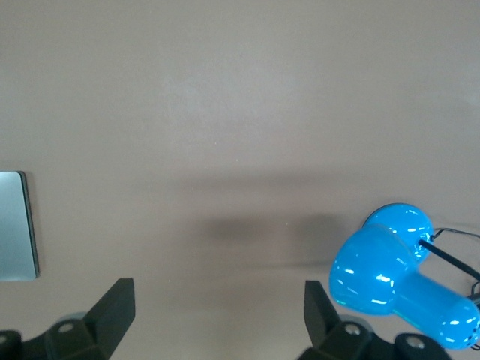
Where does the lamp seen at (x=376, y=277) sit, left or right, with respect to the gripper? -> right
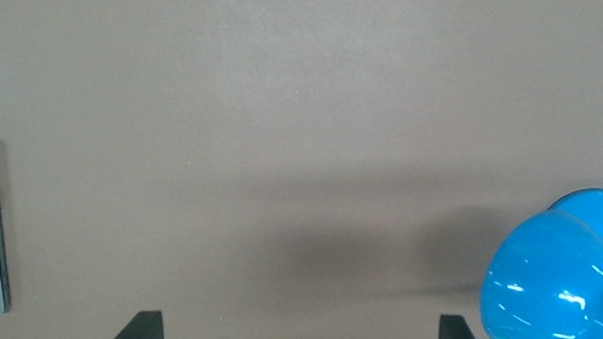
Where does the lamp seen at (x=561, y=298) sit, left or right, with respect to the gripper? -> right
